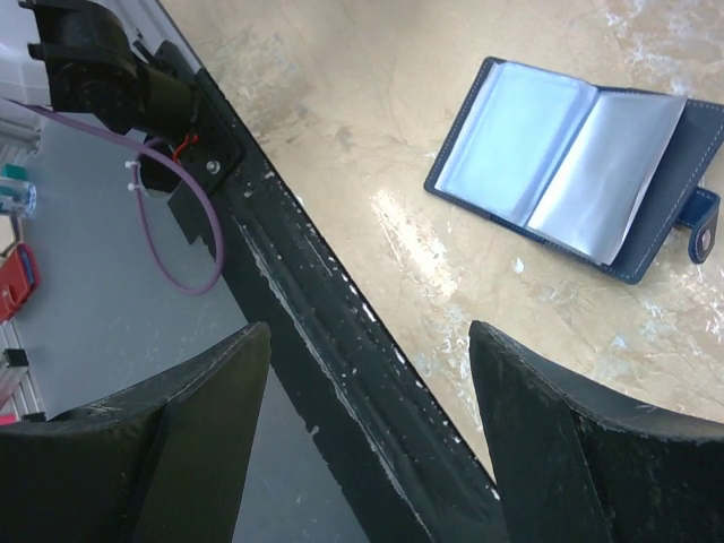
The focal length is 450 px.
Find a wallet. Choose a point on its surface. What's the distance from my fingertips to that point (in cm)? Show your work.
Where the fingertips would meet: pixel (366, 332), depth ≈ 14.9 cm
Wallet: pixel (668, 161), depth ≈ 23.7 cm
Forward = object depth − fingertip depth = 23.7 − 14.9 = 8.8 cm
Right of the fingertips ≈ 16.2 cm
Down from the fingertips ≈ -8.1 cm
Straight-line distance = √(forward² + right² + down²) = √(8.8² + 16.2² + (-8.1)²) = 20.1 cm
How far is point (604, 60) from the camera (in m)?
0.277
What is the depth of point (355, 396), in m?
0.359
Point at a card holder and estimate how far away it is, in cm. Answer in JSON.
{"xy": [674, 200], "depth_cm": 23.5}
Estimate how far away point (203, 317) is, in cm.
45.3
